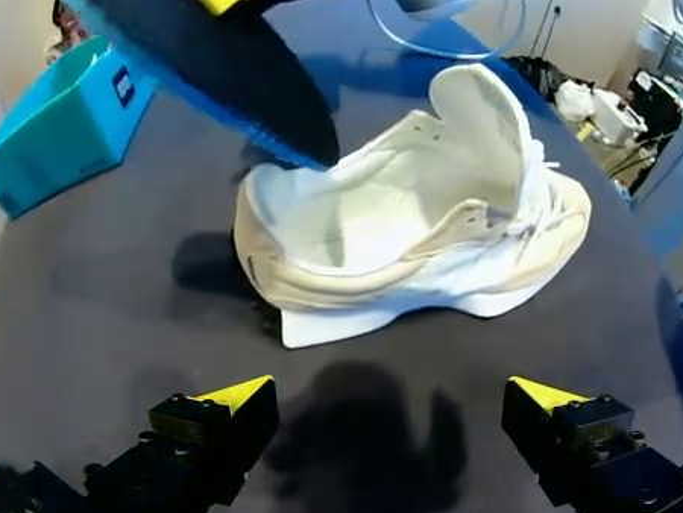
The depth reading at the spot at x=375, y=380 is 21 centimetres.
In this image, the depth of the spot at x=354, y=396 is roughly 21 centimetres.
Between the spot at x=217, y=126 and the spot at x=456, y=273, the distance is 35 centimetres.
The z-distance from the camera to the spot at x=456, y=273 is 18 centimetres.
